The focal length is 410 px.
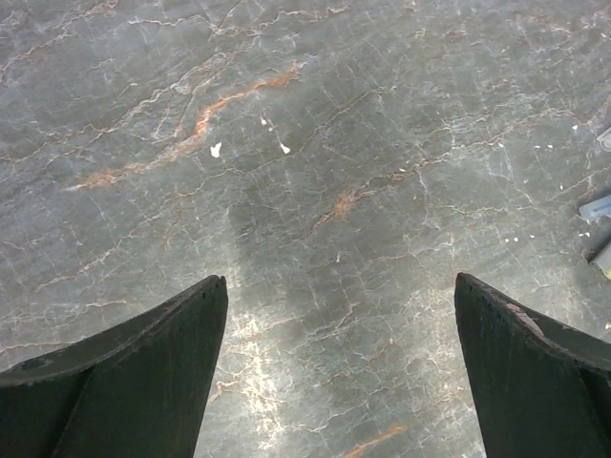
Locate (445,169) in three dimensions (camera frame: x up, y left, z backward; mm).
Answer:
(44, -104, -298)

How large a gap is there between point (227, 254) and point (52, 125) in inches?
5.62

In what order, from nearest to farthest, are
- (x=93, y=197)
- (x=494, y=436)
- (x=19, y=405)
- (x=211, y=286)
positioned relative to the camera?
(x=19, y=405)
(x=494, y=436)
(x=211, y=286)
(x=93, y=197)

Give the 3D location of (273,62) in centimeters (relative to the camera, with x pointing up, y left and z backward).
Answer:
(11.7, 2.2, -29.4)

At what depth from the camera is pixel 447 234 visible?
11.70 inches

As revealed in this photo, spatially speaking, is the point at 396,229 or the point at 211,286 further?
the point at 396,229

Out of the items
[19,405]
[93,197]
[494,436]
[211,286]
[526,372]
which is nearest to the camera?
[19,405]

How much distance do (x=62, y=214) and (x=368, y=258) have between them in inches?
8.23

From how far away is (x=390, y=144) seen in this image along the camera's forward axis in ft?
0.97

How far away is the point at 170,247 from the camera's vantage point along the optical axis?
29.1 centimetres

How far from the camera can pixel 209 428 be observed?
0.953 ft

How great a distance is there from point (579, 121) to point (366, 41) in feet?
0.58

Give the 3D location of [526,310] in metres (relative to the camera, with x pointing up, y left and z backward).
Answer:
(-0.021, -0.058, -0.103)

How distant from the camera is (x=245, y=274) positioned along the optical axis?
11.50 inches

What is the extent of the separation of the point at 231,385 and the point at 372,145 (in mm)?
196

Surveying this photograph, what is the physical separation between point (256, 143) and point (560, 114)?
233 millimetres

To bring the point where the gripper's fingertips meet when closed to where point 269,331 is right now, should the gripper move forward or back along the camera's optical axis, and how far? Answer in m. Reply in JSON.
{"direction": "forward", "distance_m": 0.144}

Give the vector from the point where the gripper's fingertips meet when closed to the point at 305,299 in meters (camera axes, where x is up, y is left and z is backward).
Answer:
(-0.031, 0.011, -0.145)

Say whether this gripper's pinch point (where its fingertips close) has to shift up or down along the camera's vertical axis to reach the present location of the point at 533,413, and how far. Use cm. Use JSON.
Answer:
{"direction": "down", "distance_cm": 2.0}

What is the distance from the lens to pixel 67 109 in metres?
0.29

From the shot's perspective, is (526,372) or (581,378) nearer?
(581,378)

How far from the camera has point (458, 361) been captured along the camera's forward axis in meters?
0.30

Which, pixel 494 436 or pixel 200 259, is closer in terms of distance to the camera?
pixel 494 436

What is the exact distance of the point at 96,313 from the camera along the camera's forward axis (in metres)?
0.29

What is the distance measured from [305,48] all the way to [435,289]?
0.651 feet

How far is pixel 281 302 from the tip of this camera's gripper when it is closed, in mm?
151

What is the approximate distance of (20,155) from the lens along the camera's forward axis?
0.945 ft
